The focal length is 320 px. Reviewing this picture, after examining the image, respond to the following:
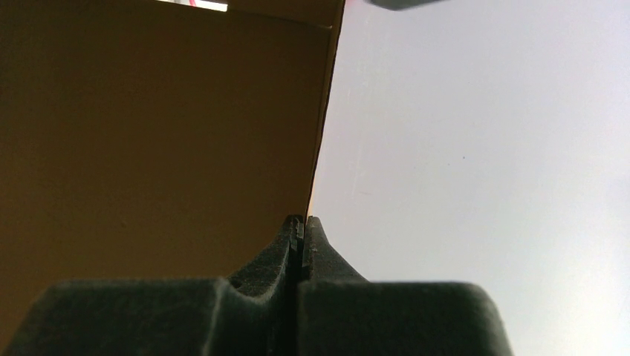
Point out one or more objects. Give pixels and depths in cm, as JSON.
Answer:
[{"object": "cardboard panel", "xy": [148, 134], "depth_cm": 18.9}]

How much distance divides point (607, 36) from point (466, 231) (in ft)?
1.324

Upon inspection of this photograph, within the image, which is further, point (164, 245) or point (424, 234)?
point (424, 234)

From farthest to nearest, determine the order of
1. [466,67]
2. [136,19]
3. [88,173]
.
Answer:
[466,67] > [88,173] > [136,19]

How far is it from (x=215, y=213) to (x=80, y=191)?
87 mm

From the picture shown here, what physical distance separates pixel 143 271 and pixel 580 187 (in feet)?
2.280

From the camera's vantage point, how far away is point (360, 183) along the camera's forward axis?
1.932ft

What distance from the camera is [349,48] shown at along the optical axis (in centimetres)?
55.6

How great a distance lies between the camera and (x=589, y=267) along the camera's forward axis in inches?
23.34

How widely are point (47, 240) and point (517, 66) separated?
66.4cm

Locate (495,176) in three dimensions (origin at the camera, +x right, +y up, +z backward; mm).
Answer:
(320, 7, -574)

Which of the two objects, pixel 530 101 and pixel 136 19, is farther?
pixel 530 101

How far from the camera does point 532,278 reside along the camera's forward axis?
1.966 ft

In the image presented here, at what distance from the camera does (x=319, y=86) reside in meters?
0.173

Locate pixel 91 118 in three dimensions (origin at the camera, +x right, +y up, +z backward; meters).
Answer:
(-0.131, 0.036, -0.186)

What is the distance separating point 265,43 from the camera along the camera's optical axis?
0.171 m

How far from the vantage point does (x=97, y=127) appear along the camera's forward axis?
18.7 centimetres

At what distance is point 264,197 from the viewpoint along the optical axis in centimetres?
18.7
